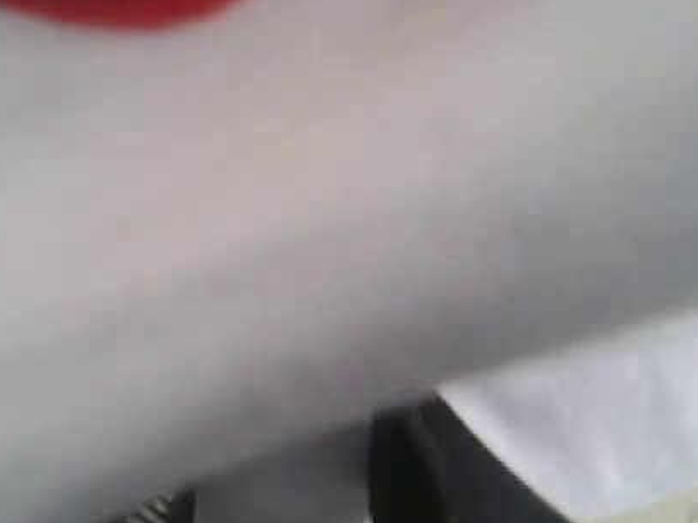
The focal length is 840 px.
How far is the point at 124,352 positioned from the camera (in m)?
0.11

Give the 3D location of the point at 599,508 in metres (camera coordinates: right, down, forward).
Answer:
(0.038, 0.038, 0.139)

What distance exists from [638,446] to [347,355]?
0.05m

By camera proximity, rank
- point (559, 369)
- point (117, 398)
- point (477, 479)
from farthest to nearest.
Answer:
point (559, 369) > point (117, 398) > point (477, 479)

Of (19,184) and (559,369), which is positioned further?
(559,369)

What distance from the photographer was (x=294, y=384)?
0.385 ft

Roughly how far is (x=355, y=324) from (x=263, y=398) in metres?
0.02

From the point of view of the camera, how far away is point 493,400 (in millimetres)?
129

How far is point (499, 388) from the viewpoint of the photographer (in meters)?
0.13

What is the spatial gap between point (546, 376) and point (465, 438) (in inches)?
1.42

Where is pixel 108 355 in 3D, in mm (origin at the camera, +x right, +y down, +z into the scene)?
(-32, 12, 110)

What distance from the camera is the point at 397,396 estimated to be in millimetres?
122

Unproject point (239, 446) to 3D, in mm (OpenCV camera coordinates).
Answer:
(-15, 26, 118)

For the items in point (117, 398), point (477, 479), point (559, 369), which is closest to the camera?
point (477, 479)

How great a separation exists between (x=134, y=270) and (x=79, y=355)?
0.043 ft

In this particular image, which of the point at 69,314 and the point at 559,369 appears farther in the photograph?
the point at 559,369

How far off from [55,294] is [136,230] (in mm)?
13

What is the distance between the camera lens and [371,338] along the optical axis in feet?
0.39

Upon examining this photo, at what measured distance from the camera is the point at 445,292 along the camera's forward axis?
119mm

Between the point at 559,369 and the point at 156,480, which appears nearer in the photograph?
the point at 156,480

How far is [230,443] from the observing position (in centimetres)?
11.7

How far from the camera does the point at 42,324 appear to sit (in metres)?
0.11
